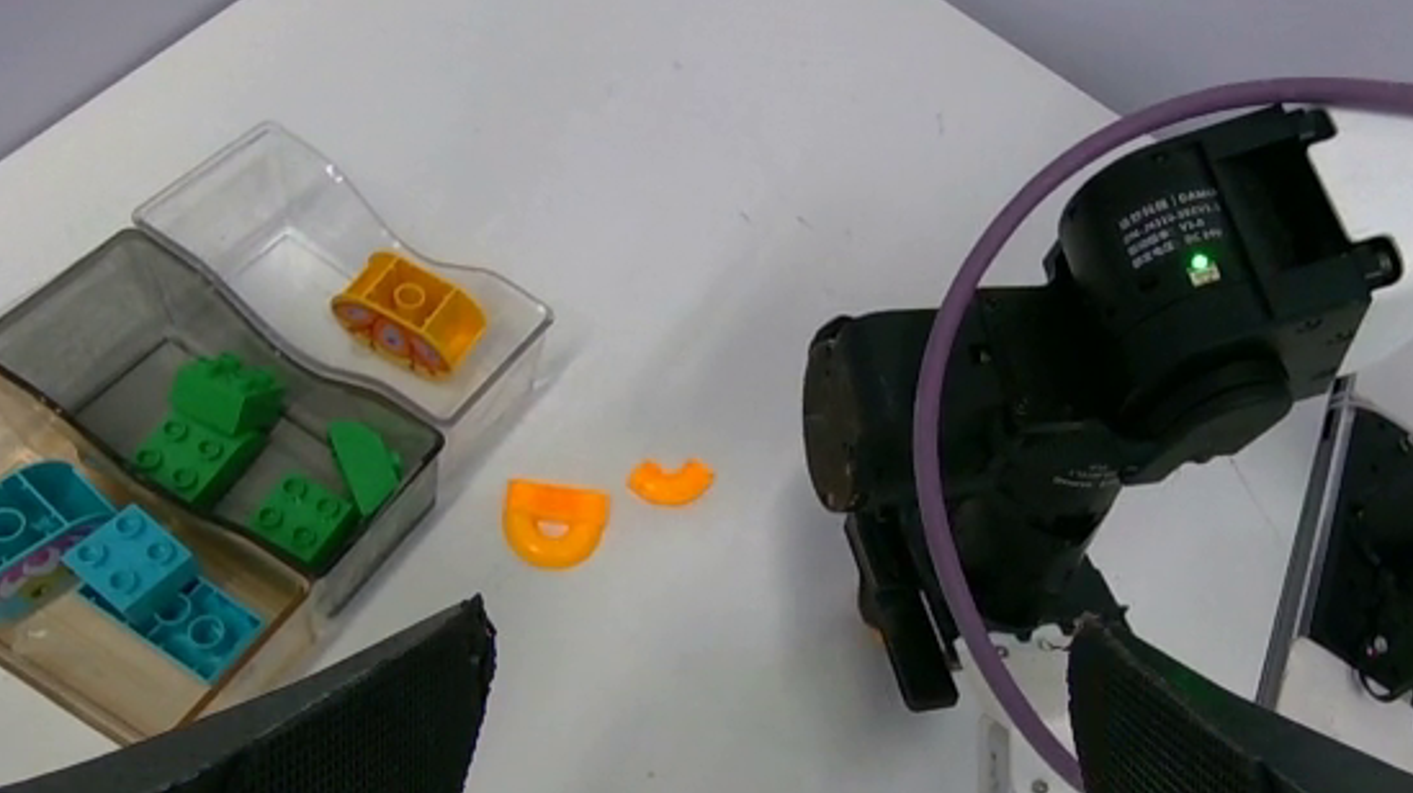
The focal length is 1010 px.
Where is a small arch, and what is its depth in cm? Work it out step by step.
Pixel: (670, 480)
Opposite edges: (629, 482), (711, 482)
Apparent span = 711 - 629 = 82 px
Physical span ≈ 4.2 cm
Distance from the camera = focal length · physical span / apparent span = 1010 · 4.2 / 82 = 51.7 cm
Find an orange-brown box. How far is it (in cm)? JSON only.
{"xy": [50, 660], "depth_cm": 39.7}
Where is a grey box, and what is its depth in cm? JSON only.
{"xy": [83, 330], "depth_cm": 42.3}
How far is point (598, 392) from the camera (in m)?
0.526
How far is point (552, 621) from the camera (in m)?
0.469
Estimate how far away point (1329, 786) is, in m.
0.083
